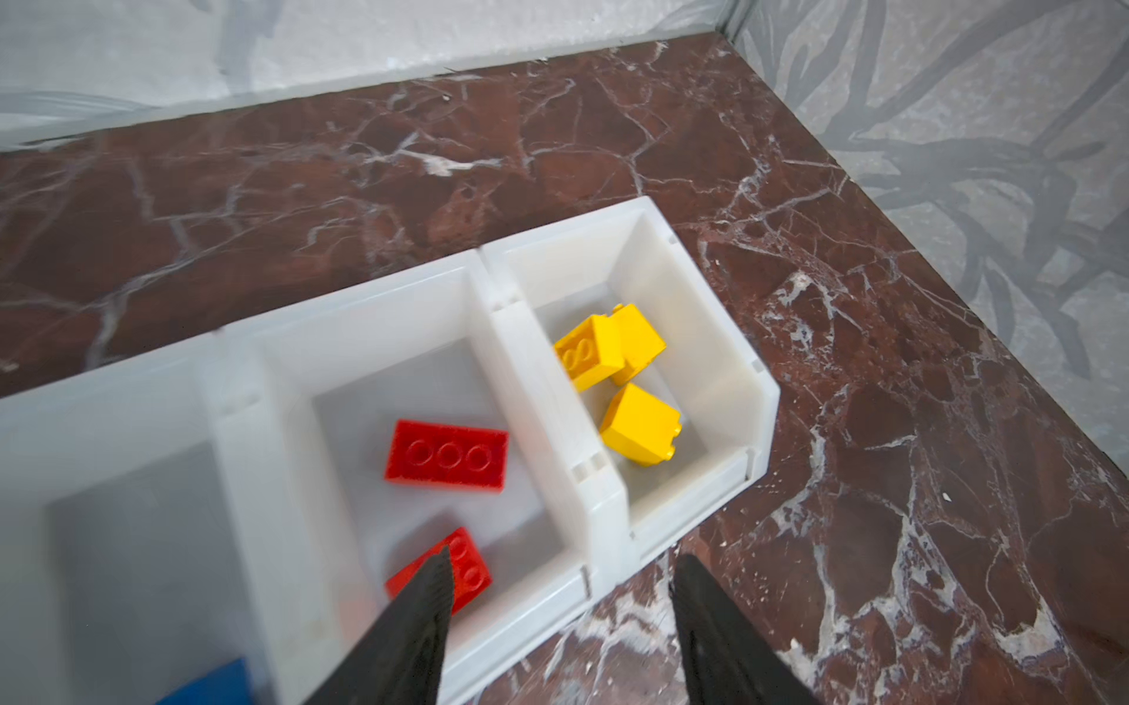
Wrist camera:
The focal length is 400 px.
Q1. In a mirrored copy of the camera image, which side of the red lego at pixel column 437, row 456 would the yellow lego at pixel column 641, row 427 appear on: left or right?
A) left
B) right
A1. A

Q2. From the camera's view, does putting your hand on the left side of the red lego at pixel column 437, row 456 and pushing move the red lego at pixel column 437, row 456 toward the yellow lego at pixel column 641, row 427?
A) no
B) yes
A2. B

